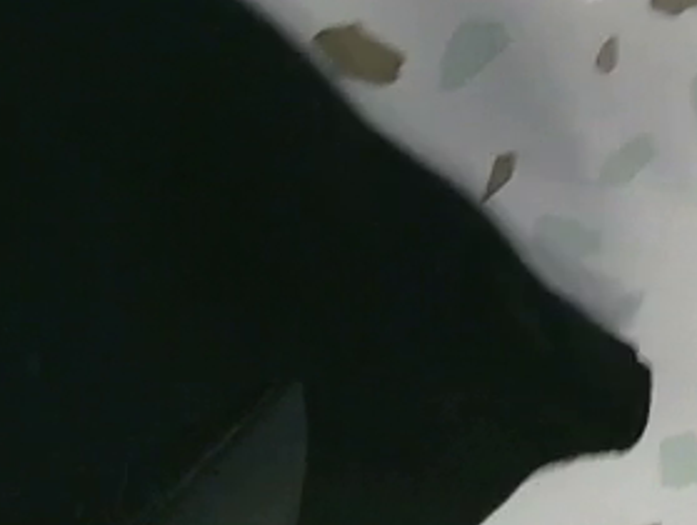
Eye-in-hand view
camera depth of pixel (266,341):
17.7cm.
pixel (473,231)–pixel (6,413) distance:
8.6cm.
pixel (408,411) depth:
18.9cm.
